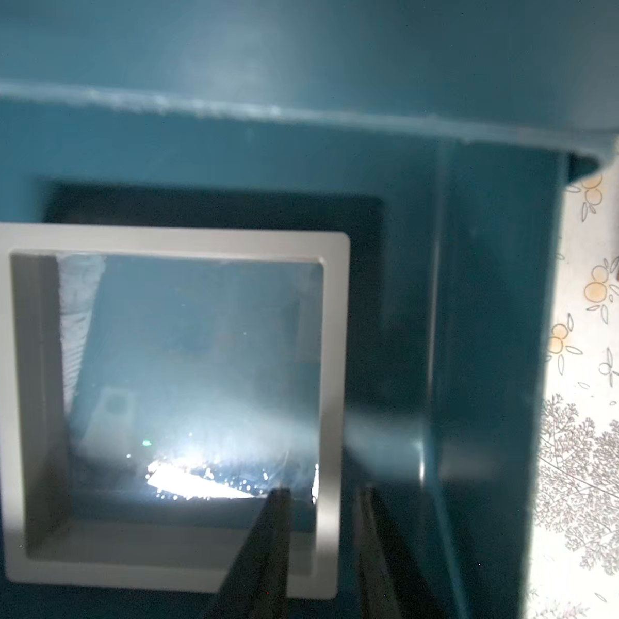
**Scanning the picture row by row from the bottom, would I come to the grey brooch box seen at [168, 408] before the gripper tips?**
No.

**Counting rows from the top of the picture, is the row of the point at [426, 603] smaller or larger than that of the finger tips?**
Larger.

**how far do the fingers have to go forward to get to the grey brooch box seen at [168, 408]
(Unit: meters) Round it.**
0.03 meters.

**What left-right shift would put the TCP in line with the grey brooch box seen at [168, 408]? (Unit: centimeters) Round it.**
6 centimeters left.

